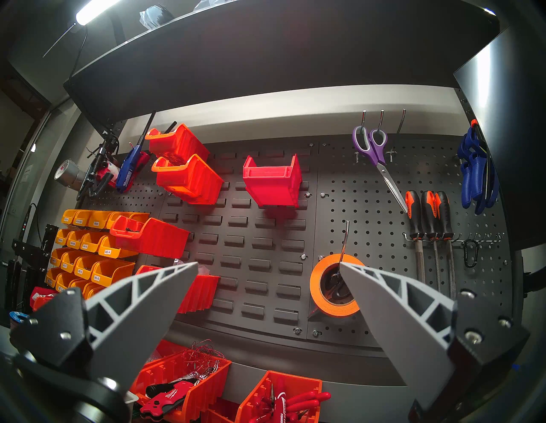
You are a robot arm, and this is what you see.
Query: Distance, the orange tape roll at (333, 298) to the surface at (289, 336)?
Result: 125 millimeters or so.
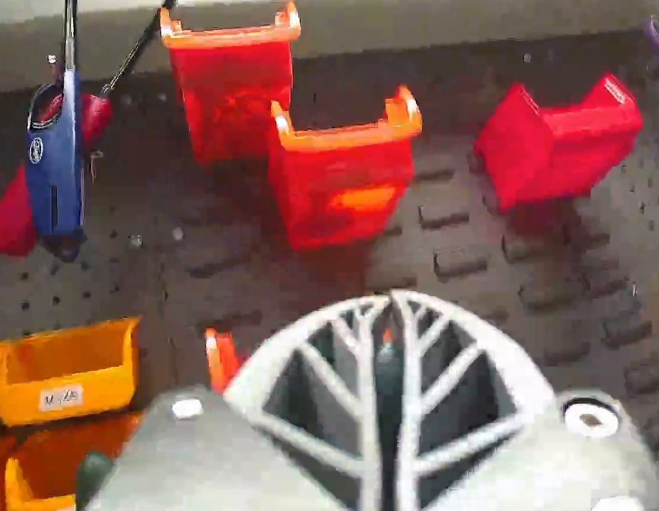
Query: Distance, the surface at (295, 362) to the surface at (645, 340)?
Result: 540 millimeters or so.
